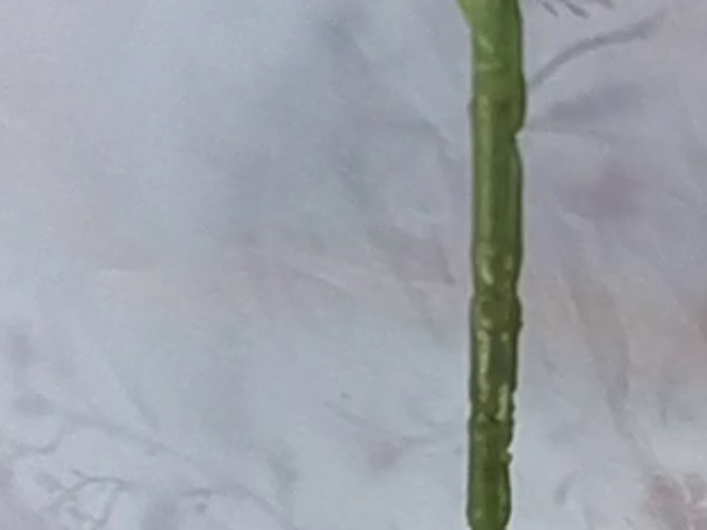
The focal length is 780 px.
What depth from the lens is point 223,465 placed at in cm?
23.1

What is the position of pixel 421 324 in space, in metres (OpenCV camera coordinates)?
(0.017, 0.015, 0.193)

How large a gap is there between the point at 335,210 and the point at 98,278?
102mm

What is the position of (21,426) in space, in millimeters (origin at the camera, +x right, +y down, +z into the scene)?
(-136, 66, 293)

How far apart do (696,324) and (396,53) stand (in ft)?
0.334

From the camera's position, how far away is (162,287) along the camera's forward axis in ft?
0.796

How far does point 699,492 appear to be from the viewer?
15.5cm

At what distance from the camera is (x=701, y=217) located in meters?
0.155

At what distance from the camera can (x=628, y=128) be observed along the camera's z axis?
0.164 meters

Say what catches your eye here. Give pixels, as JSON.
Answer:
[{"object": "single green stem", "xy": [494, 114]}]

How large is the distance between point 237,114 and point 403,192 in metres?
0.062

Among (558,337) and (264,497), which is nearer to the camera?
(558,337)

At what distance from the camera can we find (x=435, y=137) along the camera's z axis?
0.623 ft

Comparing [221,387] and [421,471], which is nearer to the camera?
[421,471]

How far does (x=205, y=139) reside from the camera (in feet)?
0.763

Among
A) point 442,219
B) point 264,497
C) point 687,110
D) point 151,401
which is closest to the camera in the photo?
point 687,110

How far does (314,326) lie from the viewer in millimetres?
210

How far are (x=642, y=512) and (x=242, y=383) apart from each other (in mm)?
118
